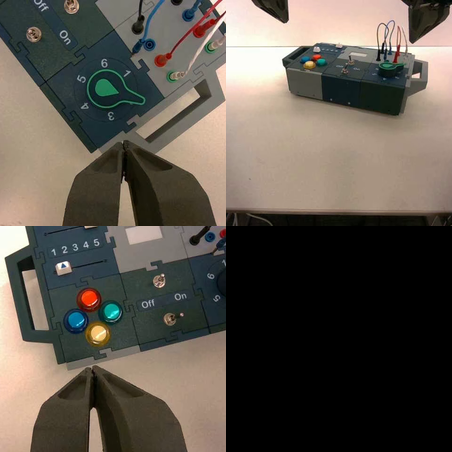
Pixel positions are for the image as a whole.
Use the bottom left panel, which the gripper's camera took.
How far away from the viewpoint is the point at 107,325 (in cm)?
27.2

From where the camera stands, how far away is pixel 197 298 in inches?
11.79

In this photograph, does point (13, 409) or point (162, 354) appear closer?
point (13, 409)

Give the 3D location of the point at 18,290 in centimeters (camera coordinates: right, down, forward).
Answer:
(-12.5, -6.5, 25.3)

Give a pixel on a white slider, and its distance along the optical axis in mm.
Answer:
(62, 268), 259 mm

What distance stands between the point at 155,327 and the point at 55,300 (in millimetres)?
137

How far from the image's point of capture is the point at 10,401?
282mm

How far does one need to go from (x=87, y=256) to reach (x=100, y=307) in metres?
0.07

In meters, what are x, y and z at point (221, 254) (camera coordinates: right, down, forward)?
(0.149, -0.119, 0.313)

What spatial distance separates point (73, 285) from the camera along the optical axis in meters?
0.27

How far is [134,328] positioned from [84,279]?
0.09 meters

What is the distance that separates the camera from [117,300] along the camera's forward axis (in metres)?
0.28

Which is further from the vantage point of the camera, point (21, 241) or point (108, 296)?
point (21, 241)

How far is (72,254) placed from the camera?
0.27 m

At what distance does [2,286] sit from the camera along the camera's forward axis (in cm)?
29.4

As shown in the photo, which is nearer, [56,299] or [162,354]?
[56,299]

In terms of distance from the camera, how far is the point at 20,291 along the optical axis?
0.25 meters

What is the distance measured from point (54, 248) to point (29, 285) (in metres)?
0.08
